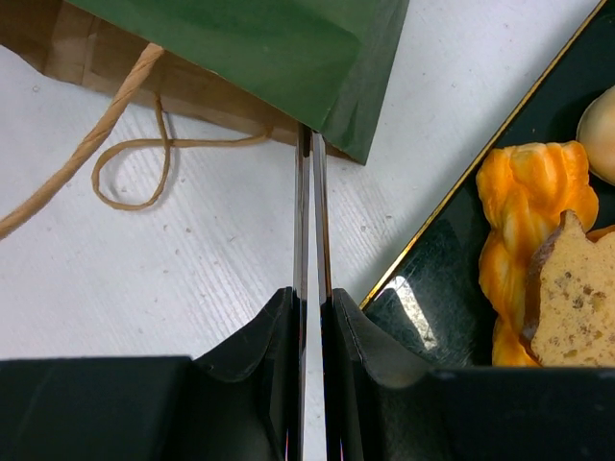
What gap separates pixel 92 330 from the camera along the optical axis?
252mm

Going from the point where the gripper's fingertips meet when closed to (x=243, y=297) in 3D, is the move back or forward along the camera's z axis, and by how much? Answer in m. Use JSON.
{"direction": "forward", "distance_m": 0.104}

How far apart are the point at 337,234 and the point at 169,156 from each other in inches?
4.82

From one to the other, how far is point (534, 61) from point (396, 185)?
0.411 feet

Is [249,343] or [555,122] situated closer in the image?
[249,343]

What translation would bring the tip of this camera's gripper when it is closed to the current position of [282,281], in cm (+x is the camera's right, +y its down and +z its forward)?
(-2.1, 1.2, 10.5)

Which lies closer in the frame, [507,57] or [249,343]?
[249,343]

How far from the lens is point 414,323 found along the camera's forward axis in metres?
0.254

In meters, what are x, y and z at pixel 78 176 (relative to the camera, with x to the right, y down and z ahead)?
(-0.156, -0.040, 0.247)

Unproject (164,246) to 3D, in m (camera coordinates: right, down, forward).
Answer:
(-0.100, 0.006, 0.251)

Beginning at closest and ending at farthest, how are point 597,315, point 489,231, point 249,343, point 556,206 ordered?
point 249,343 < point 597,315 < point 556,206 < point 489,231

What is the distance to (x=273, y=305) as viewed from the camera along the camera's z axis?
0.124 meters

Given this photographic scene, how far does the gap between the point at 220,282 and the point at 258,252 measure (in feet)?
0.107

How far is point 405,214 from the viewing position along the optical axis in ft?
0.833

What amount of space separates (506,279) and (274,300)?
168mm

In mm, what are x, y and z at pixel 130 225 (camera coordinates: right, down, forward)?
(-123, -8, 249)

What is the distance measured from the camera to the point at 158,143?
9.72 inches

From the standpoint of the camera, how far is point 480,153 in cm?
23.1

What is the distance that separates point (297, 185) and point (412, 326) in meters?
0.121

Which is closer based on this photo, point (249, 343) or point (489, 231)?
point (249, 343)

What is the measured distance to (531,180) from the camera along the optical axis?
0.229 m

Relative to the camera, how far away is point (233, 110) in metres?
0.243

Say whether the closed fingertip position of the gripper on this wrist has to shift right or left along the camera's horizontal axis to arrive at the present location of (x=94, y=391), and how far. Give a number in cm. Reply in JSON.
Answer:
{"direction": "left", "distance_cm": 1.8}

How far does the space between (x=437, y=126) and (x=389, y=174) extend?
0.046 m

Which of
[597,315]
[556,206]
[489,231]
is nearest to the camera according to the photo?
[597,315]

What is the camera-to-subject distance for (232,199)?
250mm

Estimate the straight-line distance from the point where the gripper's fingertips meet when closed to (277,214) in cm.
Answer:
11.0
